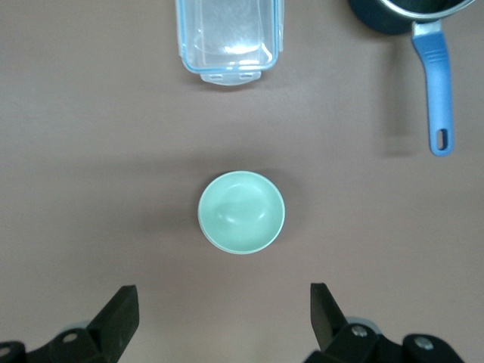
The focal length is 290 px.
> If the fingertips moved straight toward the blue handle and could travel 8 inches, would they fall short of it? Yes or no?
yes
> If the robot picked up the blue handle, would it need to carry it left or right to reach the green bowl at column 240, row 206?
left
> Is the blue handle located up or down from the green bowl at column 240, row 206, as seen in the picture?
up
> Is it true that advancing the gripper 6.6 inches would make its fingertips undershoot the green bowl at column 240, row 206? Yes or no?
yes
